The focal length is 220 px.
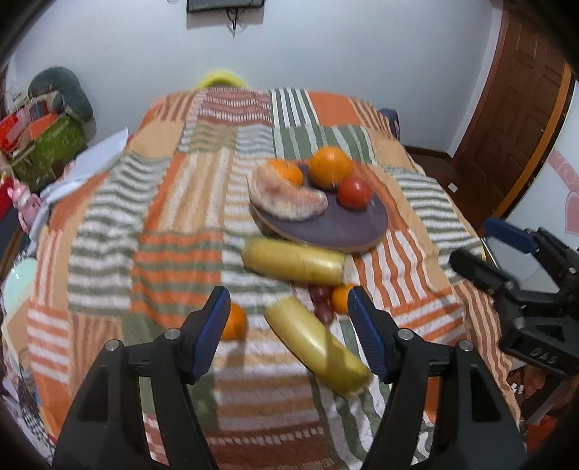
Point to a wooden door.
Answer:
(514, 108)

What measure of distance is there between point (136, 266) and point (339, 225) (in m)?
0.260

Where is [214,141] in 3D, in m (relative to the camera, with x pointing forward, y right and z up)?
(0.386, -0.146, 0.177)

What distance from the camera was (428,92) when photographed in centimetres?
122.3

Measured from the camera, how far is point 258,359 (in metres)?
0.175

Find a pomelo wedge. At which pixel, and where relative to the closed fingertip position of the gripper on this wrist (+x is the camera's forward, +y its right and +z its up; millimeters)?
(287,197), offset (133, -3, 78)

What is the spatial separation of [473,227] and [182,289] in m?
1.775

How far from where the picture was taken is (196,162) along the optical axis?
349 millimetres

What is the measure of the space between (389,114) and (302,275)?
4.695 ft

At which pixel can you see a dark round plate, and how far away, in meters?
[340,228], 0.285 meters

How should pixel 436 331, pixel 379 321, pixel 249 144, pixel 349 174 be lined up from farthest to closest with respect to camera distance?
pixel 249 144 > pixel 349 174 > pixel 436 331 > pixel 379 321

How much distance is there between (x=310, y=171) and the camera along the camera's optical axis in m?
0.325

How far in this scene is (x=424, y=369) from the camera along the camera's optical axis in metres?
0.050

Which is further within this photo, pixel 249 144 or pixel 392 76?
pixel 392 76

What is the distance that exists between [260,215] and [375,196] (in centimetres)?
18.8

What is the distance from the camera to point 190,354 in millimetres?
67

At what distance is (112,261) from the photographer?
19.7cm

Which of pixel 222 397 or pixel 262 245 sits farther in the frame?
pixel 262 245

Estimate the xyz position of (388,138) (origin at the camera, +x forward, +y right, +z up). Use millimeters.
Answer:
(497, 251, 245)

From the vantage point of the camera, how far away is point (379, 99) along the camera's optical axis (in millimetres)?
1270

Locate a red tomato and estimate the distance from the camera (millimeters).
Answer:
(354, 193), 295 millimeters
